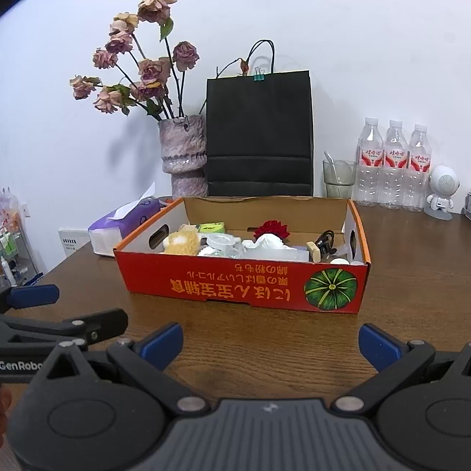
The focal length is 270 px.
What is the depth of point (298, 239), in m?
0.483
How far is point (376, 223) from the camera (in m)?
0.553
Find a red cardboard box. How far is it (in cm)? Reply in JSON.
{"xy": [285, 285], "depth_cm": 30.0}
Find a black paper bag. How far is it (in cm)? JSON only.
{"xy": [259, 123], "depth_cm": 55.4}
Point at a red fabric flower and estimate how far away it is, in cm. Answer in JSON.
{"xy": [273, 226], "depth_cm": 45.4}
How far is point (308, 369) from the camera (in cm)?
24.6
